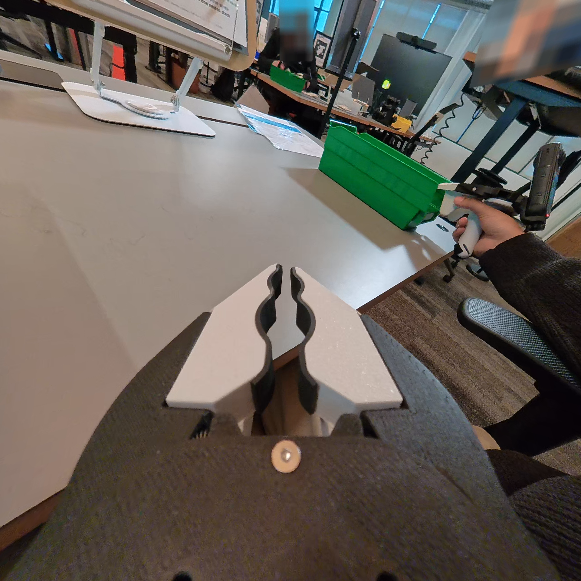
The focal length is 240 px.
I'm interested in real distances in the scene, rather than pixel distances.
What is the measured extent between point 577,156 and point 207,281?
7.372ft

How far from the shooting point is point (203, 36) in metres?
0.374

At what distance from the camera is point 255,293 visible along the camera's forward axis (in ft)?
0.348

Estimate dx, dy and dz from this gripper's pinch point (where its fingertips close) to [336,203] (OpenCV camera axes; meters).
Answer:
(0.092, -0.158, 0.331)

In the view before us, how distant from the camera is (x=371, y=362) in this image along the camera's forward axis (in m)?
0.076

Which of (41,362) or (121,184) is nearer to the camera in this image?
(41,362)

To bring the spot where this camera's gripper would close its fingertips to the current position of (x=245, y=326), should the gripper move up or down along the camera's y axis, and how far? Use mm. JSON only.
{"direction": "down", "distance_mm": 28}

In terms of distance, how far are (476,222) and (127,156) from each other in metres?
0.576

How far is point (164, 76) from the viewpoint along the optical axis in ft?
12.777

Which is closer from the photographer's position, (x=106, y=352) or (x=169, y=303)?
(x=106, y=352)

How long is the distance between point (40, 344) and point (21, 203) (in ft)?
0.511

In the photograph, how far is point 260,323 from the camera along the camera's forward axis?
0.091 m

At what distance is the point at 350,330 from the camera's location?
0.087 m

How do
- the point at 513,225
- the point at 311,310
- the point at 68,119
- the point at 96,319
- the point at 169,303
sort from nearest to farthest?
the point at 311,310, the point at 96,319, the point at 169,303, the point at 68,119, the point at 513,225

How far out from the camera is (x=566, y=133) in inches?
69.30

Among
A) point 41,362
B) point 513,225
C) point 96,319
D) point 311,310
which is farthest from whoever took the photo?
point 513,225

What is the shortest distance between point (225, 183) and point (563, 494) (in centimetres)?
48.0

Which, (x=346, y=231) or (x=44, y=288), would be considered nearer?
(x=44, y=288)

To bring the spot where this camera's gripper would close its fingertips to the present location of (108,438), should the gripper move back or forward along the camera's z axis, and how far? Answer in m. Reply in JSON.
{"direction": "back", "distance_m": 0.096}

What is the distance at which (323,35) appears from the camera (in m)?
3.047

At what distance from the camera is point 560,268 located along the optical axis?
341 mm

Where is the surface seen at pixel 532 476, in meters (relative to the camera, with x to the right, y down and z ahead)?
(0.220, 0.169, 0.221)

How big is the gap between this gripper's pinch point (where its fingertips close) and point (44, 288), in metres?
0.173

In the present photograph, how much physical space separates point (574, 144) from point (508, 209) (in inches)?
250.67

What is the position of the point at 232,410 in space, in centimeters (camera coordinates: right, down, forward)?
(-1.5, 3.2, 6.5)

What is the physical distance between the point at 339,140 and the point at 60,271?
0.550 metres

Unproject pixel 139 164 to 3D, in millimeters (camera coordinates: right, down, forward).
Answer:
(-205, -172, 332)
